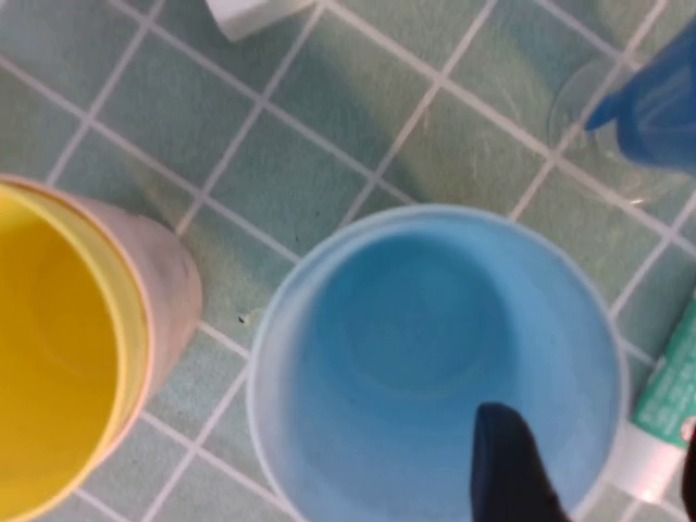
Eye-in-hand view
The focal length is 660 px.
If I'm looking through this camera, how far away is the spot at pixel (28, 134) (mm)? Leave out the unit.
230
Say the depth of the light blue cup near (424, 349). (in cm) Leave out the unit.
22.8
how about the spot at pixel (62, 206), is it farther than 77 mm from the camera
yes
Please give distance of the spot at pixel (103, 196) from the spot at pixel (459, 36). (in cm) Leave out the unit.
13.4
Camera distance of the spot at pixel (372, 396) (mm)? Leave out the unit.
221
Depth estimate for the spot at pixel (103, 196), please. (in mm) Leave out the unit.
231
